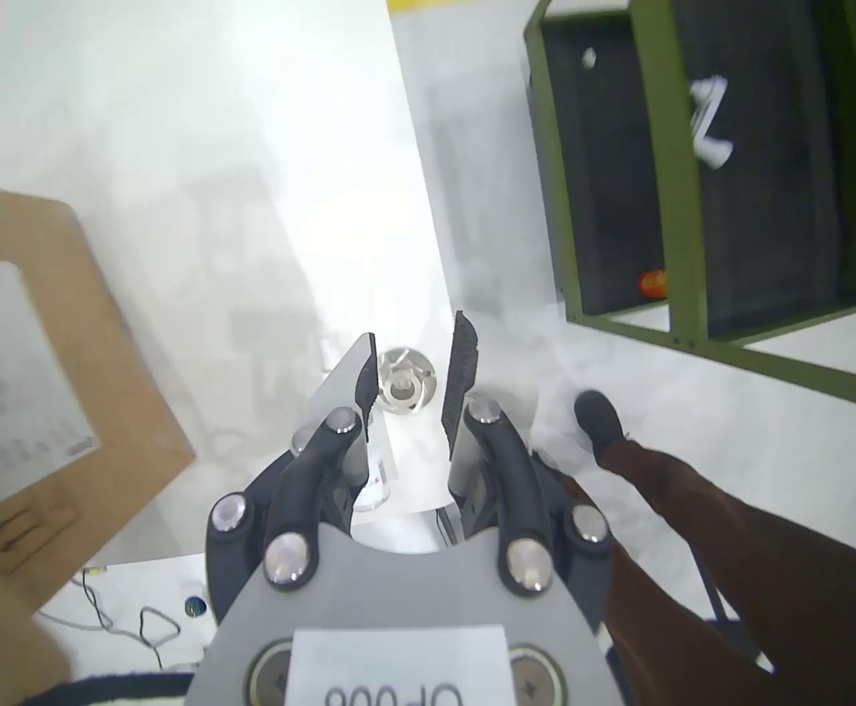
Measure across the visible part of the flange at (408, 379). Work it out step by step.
Physical size ≈ 5.4 cm
Edge pixels: (408, 347), (408, 414)
Apparent size = 414 - 347 = 67 px
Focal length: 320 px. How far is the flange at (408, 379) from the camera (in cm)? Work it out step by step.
Depth = focal length · physical size / apparent size = 320 · 5.4 / 67 = 25.8 cm
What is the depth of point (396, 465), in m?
0.285
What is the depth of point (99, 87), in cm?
21.6
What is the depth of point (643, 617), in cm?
48.0
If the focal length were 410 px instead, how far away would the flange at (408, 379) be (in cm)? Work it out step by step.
Depth = focal length · physical size / apparent size = 410 · 5.4 / 67 = 33.0 cm
